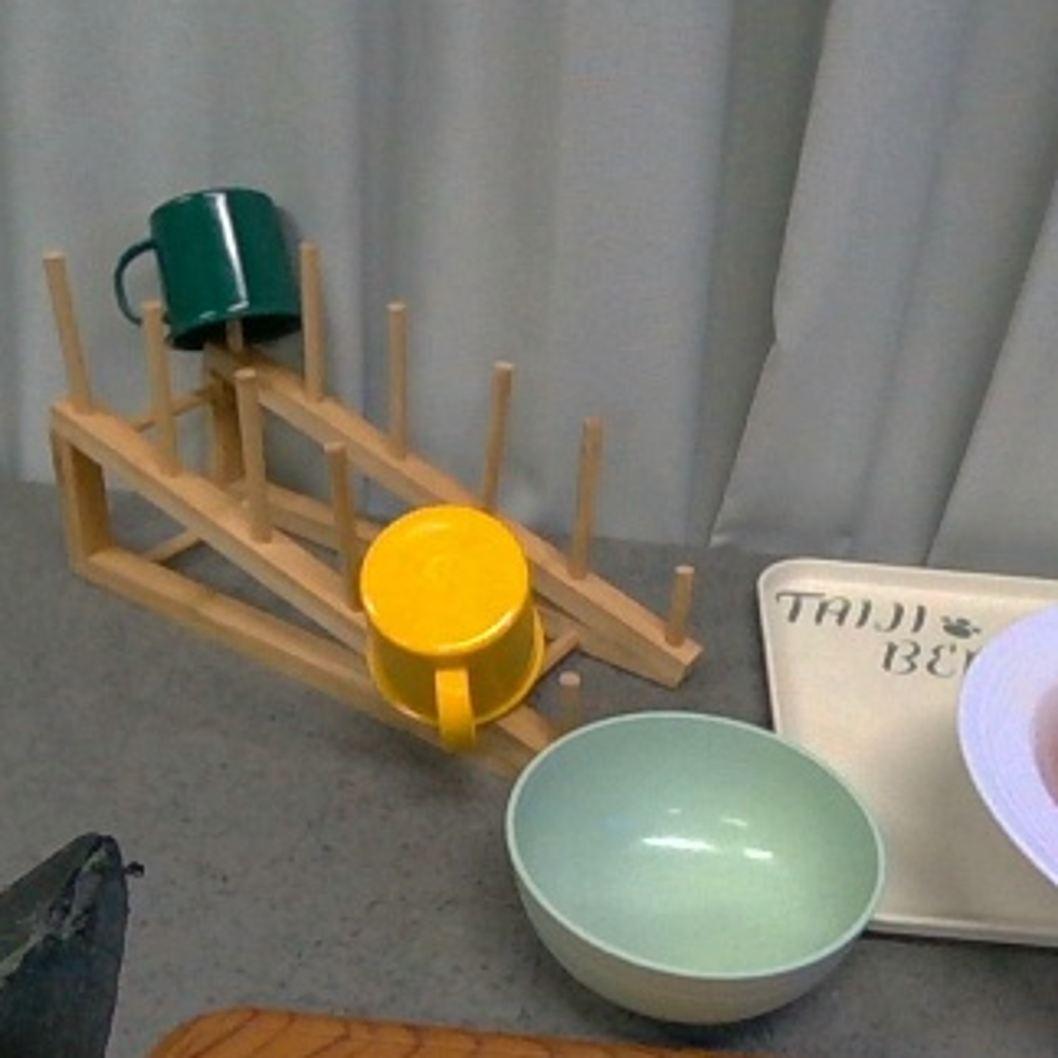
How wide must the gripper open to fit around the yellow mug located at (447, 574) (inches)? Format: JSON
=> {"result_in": 2.7}
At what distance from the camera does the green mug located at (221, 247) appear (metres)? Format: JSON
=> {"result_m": 0.673}
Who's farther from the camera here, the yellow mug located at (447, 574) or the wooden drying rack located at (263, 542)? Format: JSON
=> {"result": "wooden drying rack"}
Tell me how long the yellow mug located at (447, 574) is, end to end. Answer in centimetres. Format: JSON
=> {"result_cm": 9.8}
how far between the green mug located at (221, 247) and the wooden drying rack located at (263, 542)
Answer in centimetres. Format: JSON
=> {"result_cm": 17.5}
